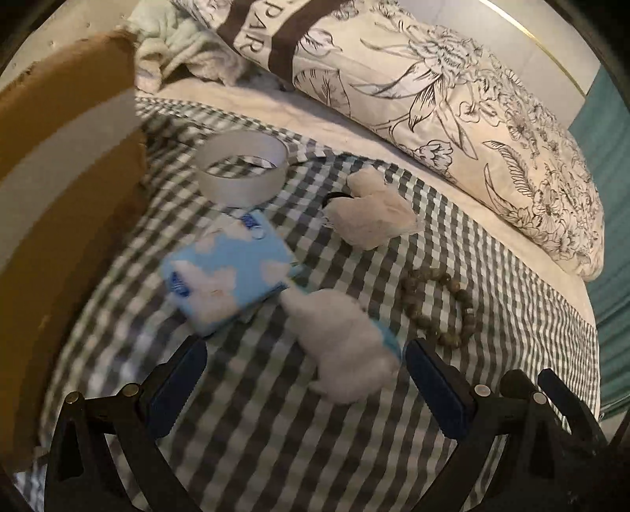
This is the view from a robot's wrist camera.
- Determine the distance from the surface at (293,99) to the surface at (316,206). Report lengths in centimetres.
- 26.5 cm.
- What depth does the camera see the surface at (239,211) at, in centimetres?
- 18.1 cm.
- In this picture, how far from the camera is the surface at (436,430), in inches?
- 4.9 in.
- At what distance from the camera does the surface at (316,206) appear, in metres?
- 0.201 m.
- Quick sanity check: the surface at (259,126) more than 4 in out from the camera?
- Yes.
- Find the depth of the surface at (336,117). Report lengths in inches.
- 12.7 in.
